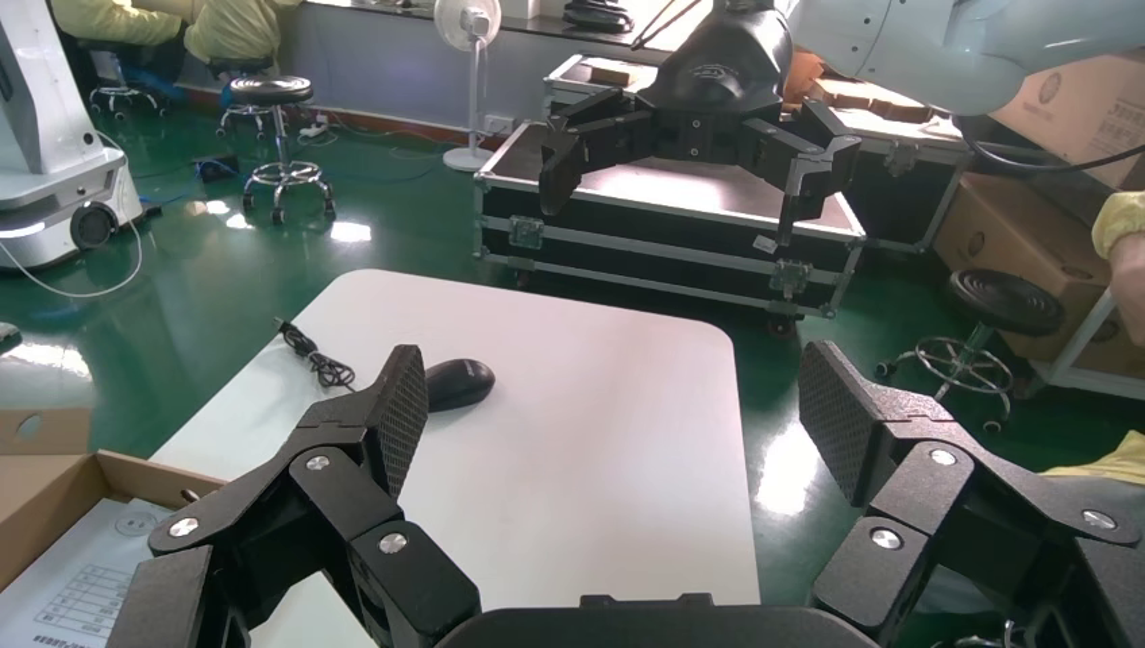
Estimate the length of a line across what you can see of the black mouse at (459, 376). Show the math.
Real size ~ 5.2 cm
Edge pixels: (457, 360), (463, 406)
Apparent size = sqrt((463 - 457)**2 + (406 - 360)**2) = 46 px
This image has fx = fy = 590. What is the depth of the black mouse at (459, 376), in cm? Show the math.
Depth = focal length * real size / apparent size = 590 * 5.2 / 46 = 66.7 cm
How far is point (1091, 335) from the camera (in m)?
1.83
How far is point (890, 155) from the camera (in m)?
2.35
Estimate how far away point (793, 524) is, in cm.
145.0
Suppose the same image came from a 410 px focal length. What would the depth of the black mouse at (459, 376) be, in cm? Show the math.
Depth = focal length * real size / apparent size = 410 * 5.2 / 46 = 46.3 cm
